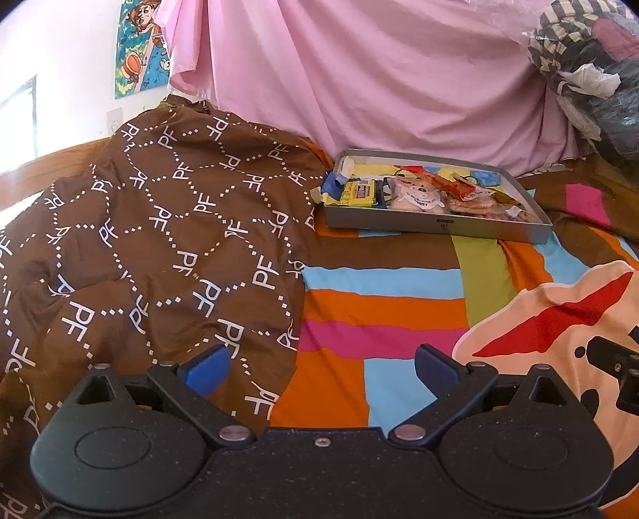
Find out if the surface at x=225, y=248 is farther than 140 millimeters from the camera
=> yes
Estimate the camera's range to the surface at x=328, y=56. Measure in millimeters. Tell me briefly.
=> It's roughly 485 millimeters from the lens.
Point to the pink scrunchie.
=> I'd need a view that shows the pink scrunchie, and this one doesn't.
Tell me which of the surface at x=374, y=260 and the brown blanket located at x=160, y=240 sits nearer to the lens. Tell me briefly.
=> The brown blanket located at x=160, y=240 is closer.
